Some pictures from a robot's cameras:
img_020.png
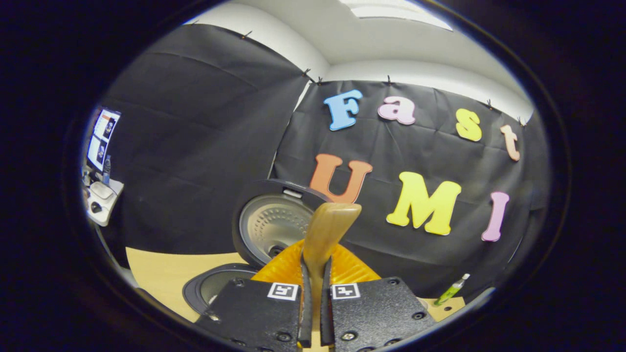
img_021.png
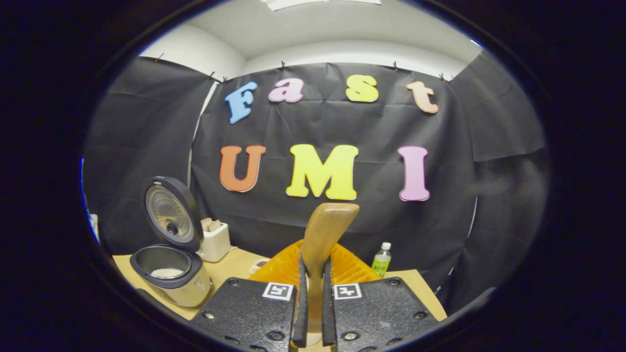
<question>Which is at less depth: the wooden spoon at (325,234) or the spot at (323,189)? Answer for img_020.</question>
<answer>wooden spoon at (325,234)</answer>
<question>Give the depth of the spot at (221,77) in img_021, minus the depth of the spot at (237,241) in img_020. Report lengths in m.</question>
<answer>0.712</answer>
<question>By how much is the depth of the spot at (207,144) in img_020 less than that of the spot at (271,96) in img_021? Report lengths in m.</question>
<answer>0.205</answer>
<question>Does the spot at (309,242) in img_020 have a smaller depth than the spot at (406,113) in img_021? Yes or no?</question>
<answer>yes</answer>
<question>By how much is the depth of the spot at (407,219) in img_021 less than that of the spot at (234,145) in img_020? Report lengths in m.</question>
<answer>0.152</answer>
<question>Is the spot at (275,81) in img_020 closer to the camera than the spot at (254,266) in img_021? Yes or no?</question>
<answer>no</answer>
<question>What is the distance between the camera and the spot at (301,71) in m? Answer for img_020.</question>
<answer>1.011</answer>
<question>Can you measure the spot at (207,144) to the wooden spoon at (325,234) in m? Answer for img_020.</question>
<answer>0.871</answer>
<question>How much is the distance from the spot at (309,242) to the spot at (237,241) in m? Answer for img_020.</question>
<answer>0.250</answer>
